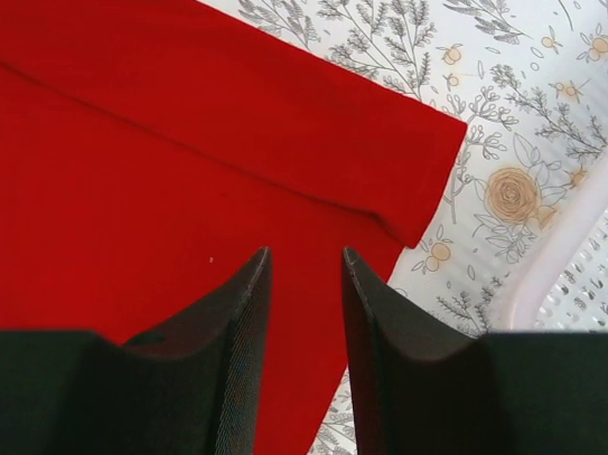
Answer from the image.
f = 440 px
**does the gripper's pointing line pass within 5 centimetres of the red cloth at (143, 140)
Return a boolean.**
False

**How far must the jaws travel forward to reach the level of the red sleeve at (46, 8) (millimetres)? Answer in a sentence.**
For the fingertips to be even with the red sleeve at (46, 8), the arm must advance 200 millimetres.

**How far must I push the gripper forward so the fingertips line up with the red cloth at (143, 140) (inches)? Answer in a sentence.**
Counting only the direction the gripper points, the red cloth at (143, 140) is ahead of the jaw tips by 5.0 inches.

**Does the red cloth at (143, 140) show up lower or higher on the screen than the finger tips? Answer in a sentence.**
The red cloth at (143, 140) is higher in the camera image.

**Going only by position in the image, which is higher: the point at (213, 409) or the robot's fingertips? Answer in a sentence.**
The robot's fingertips are higher in the image.

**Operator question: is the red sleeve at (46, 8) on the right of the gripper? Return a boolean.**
False

